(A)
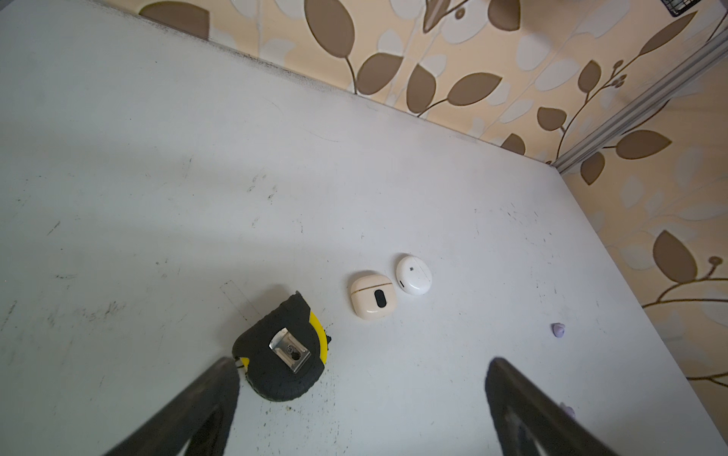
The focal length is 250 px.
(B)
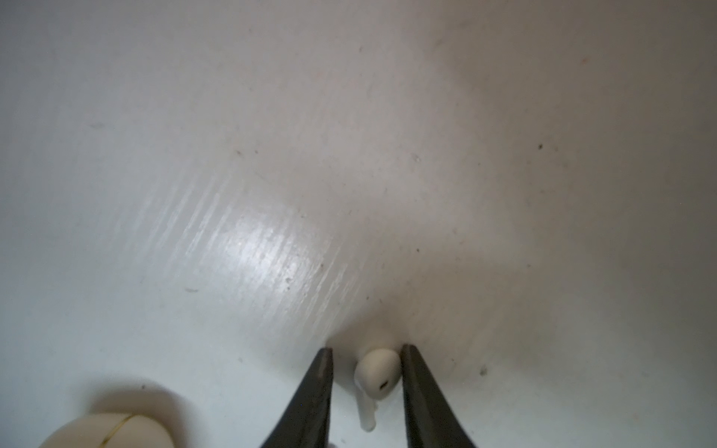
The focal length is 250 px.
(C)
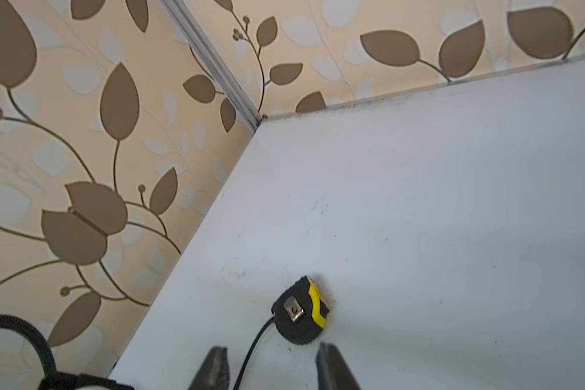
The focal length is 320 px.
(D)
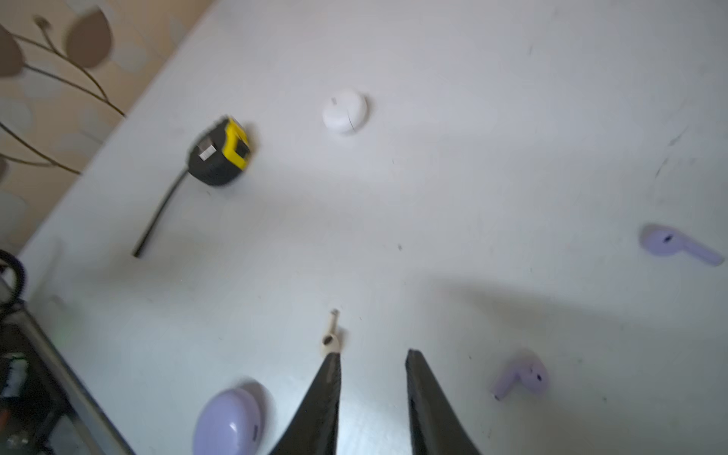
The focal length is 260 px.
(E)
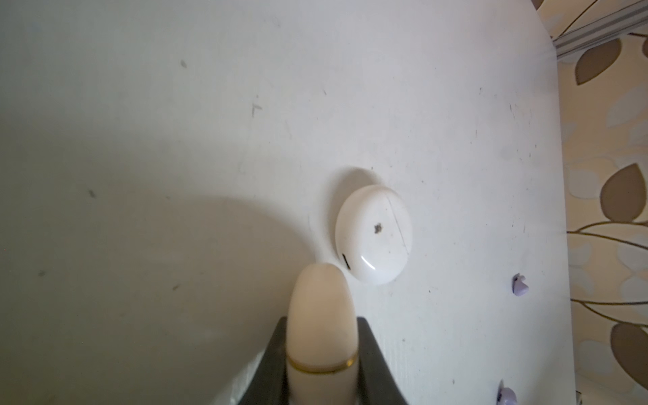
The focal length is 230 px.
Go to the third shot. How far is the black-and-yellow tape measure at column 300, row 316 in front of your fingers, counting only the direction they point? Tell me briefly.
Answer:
Roughly 9.2 inches.
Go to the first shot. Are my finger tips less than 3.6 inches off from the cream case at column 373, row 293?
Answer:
No
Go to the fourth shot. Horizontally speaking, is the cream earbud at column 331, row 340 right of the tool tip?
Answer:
No
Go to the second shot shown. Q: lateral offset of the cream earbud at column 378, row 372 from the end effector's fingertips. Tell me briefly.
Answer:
Probably 0.2 inches to the right.
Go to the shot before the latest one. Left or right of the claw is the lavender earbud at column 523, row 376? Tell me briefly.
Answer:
The lavender earbud at column 523, row 376? right.
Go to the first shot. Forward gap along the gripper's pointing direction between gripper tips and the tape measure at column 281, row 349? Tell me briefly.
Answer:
3.4 inches.
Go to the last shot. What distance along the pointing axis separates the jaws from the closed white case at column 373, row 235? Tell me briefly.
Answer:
Around 1.1 inches to go.
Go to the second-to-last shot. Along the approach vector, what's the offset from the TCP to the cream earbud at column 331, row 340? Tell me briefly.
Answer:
3.0 inches more.
